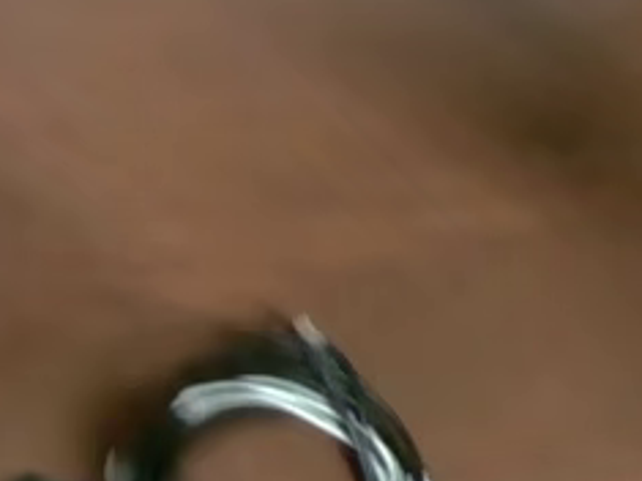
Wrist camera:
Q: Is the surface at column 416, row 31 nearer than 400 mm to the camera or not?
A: no
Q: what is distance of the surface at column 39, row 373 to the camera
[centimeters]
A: roughly 39.4 cm
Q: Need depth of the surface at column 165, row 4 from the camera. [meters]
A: roughly 0.514 m
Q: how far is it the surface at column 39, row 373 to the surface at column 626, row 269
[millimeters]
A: roughly 376 mm
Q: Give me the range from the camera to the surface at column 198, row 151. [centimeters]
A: roughly 47.7 cm
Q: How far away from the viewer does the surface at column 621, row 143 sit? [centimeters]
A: roughly 64.5 cm
